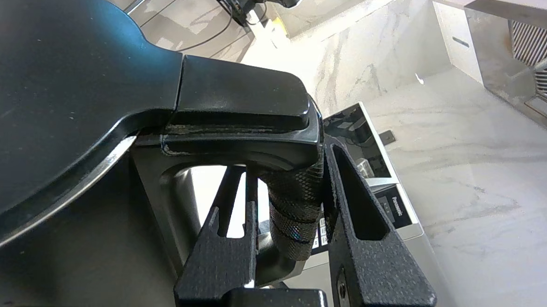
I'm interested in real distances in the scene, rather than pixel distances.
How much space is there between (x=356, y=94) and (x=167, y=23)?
964 mm

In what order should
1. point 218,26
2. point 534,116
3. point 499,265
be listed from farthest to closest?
point 218,26, point 534,116, point 499,265

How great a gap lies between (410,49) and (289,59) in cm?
58.1

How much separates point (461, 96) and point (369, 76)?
446 millimetres

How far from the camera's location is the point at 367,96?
1.560 m

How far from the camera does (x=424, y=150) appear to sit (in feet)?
3.585

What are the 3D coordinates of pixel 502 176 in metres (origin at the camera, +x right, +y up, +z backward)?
(0.642, -0.066, -0.850)

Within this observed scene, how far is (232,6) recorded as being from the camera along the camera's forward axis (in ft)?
3.784

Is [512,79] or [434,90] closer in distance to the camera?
[512,79]

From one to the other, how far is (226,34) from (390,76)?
2.699 ft

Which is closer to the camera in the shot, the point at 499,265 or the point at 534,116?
the point at 499,265

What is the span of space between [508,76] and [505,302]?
0.671m

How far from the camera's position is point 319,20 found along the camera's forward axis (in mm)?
1903

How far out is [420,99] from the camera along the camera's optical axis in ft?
4.383

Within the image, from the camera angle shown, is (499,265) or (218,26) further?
(218,26)

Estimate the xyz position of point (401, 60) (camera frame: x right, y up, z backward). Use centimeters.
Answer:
(61.7, 45.0, -146.1)

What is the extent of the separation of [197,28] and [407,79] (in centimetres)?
103.7

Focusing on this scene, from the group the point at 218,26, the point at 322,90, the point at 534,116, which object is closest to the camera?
the point at 534,116

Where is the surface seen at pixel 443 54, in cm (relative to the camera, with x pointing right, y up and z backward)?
(78.6, 45.7, -140.2)

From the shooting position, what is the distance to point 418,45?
142.4cm

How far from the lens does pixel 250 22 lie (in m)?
1.293

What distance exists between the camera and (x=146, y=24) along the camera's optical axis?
1287mm

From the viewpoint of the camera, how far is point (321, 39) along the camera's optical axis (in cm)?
147.9
